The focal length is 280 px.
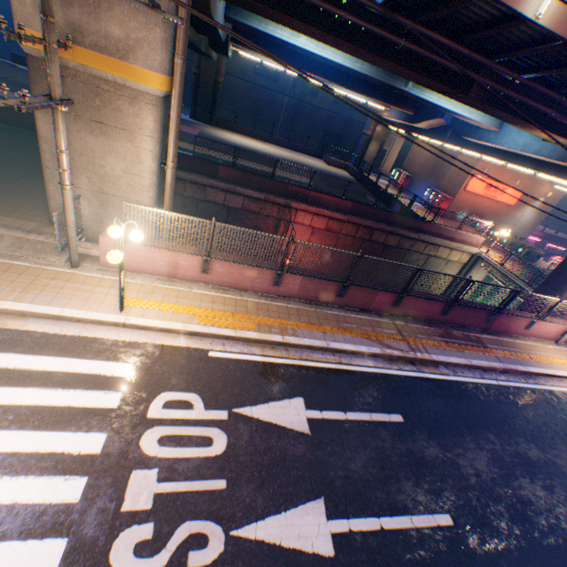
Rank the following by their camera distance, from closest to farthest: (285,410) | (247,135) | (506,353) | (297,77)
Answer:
1. (285,410)
2. (506,353)
3. (247,135)
4. (297,77)

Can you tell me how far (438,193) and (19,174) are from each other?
3332 centimetres

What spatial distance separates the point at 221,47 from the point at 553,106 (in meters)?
21.3

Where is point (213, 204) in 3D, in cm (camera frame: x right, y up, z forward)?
(-454, 511, 1827)

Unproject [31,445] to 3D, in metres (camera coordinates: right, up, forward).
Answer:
(-4.14, -2.65, 4.65)

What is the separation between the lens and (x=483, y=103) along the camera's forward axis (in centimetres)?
1228

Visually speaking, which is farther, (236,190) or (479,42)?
(236,190)

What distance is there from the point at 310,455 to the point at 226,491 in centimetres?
181

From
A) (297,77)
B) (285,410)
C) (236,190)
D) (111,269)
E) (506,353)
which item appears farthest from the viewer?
(297,77)

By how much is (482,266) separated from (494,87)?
1525 centimetres

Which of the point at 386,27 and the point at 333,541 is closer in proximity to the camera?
the point at 333,541

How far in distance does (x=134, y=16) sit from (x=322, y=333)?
923 centimetres

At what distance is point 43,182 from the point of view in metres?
11.0

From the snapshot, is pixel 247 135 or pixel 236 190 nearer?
pixel 236 190

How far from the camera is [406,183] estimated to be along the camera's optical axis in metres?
36.8

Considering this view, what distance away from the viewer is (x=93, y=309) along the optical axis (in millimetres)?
6996

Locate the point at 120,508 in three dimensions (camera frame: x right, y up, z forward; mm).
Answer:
(-2509, -3447, 4352)

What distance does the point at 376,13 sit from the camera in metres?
9.93

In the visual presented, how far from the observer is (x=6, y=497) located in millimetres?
4086

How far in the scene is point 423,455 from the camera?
6.65 meters

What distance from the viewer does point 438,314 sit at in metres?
11.3

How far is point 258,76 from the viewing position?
137 feet

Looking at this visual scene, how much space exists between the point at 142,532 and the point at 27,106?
7.04 meters
